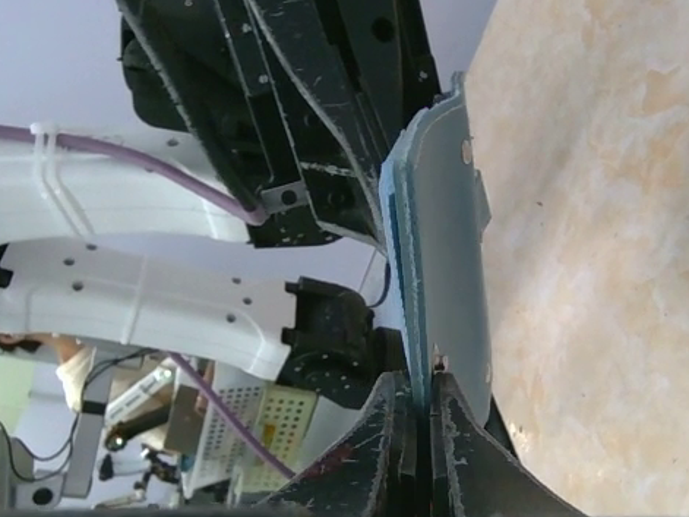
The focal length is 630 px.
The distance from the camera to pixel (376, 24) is 0.215 m.
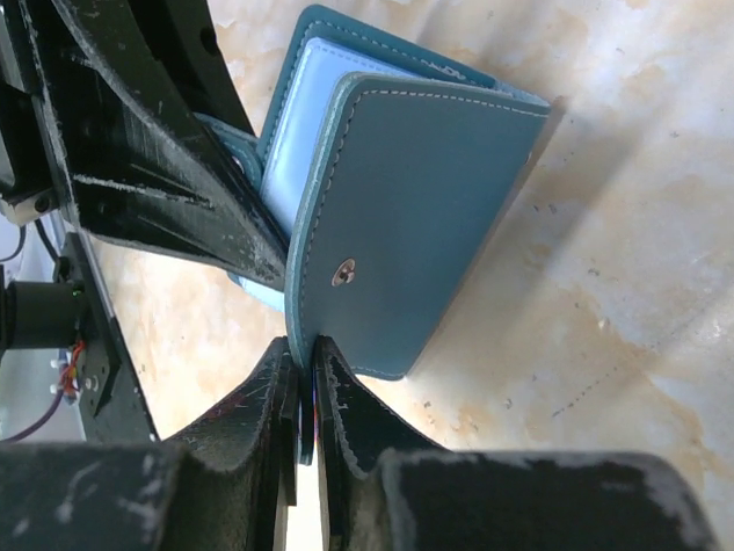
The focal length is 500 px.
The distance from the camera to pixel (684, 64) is 0.132 m.
